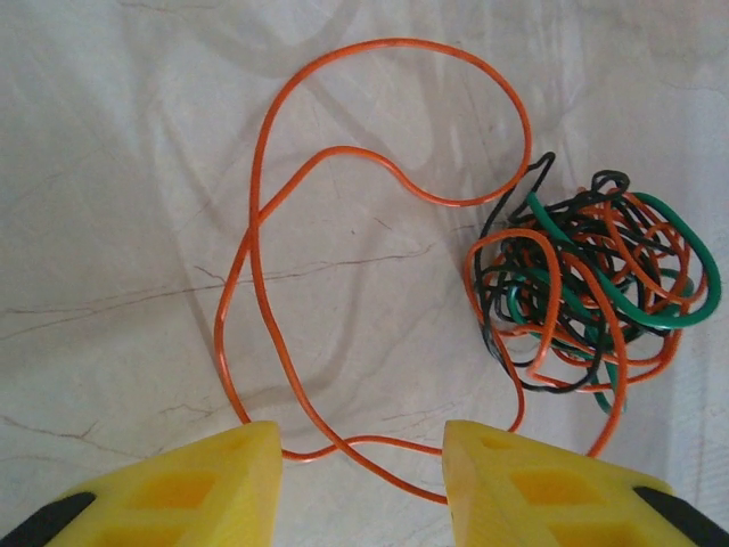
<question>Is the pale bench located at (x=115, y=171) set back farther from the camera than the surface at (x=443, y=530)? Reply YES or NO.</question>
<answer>NO.</answer>
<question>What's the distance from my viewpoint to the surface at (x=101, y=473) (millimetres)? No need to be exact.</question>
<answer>88</answer>
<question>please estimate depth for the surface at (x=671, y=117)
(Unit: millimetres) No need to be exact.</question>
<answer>212</answer>
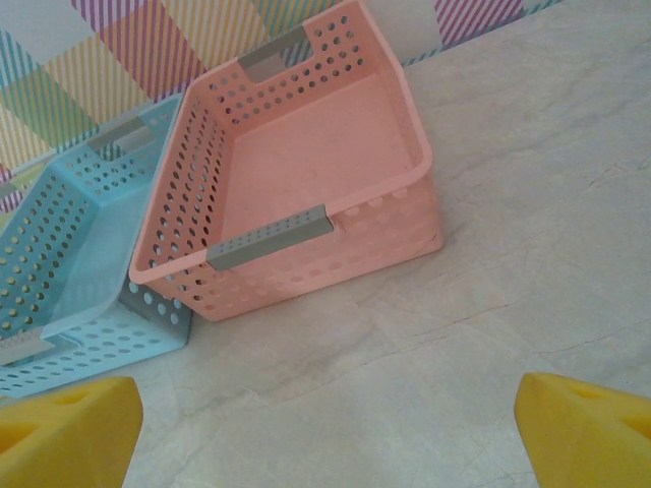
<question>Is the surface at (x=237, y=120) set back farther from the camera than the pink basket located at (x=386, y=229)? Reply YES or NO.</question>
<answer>YES.</answer>
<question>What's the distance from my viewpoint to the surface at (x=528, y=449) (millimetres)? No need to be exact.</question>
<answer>89</answer>
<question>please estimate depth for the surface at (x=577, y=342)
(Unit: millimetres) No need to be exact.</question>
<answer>206</answer>
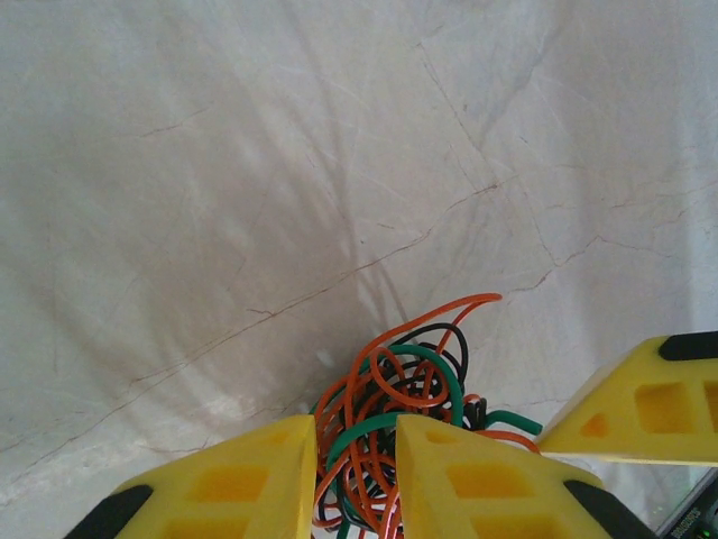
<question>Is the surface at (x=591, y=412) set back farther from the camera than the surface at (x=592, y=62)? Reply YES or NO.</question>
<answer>NO.</answer>
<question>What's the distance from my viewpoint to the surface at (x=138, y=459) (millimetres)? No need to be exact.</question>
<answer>107</answer>
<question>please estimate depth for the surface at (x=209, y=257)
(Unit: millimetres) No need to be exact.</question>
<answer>109</answer>
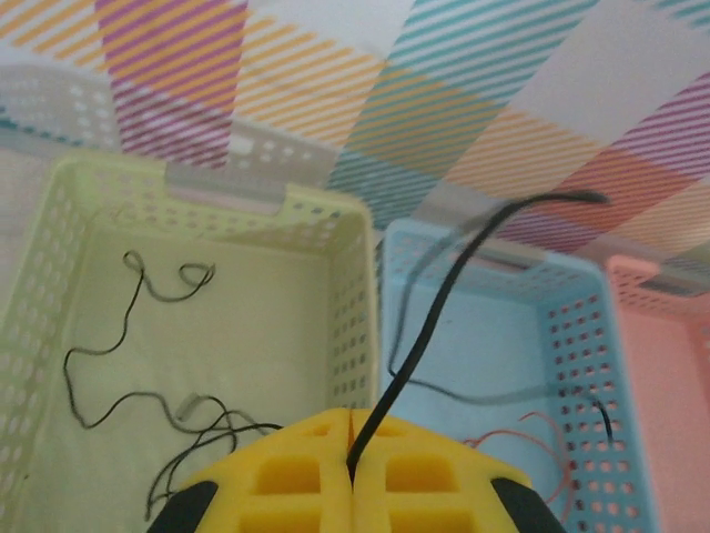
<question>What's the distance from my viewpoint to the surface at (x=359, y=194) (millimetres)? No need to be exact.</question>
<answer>398</answer>
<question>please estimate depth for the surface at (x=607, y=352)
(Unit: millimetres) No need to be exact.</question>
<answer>356</answer>
